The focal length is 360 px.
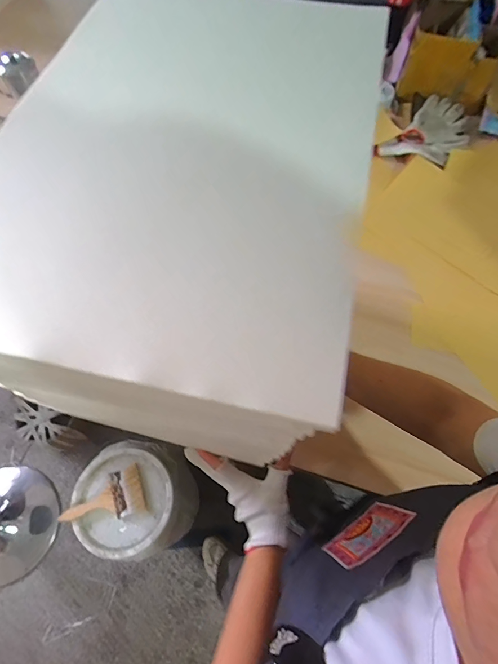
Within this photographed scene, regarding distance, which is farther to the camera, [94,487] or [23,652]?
[23,652]

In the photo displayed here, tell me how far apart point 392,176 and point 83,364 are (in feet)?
2.846

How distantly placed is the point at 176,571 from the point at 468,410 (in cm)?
116.7

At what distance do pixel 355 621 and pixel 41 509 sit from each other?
1521 mm

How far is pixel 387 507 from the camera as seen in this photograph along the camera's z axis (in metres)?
0.372

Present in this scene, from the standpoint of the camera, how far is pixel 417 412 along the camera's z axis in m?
0.475

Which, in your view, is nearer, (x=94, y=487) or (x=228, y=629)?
(x=228, y=629)

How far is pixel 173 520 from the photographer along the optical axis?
87.6cm

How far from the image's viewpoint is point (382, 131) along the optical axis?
36.79 inches

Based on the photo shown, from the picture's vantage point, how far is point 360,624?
0.235 meters

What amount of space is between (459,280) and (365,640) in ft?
2.199

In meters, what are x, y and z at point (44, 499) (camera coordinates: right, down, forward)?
(-0.786, 0.643, 1.374)

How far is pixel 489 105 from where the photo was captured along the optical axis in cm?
89.8

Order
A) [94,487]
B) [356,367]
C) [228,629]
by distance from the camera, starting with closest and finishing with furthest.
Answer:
[228,629]
[356,367]
[94,487]

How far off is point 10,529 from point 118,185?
141.5 centimetres

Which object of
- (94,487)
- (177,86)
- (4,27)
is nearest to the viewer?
(177,86)

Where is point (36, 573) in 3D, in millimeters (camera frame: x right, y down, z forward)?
(-712, 810, 1202)

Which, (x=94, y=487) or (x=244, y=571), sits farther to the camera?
(x=94, y=487)

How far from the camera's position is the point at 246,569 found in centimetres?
44.4

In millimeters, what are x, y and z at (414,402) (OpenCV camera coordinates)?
(219, 93, 474)

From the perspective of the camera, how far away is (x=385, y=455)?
590 mm

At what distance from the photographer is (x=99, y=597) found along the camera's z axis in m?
1.168

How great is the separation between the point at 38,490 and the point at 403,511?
145.0 centimetres
